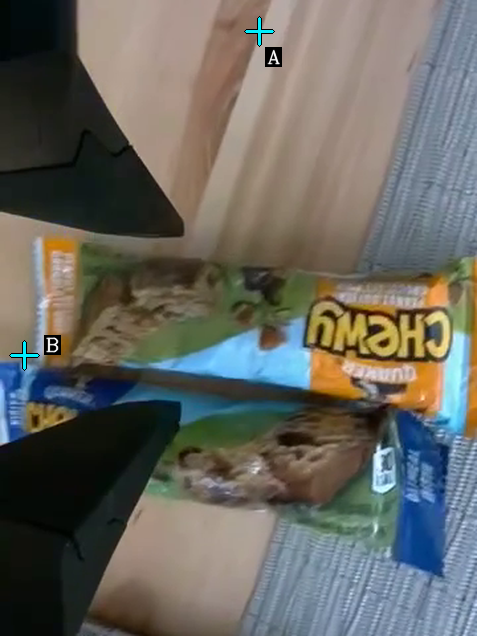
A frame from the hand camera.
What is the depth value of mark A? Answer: about 0.122 meters
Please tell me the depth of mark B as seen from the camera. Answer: about 0.153 meters
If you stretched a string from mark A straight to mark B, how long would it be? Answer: about 0.133 meters
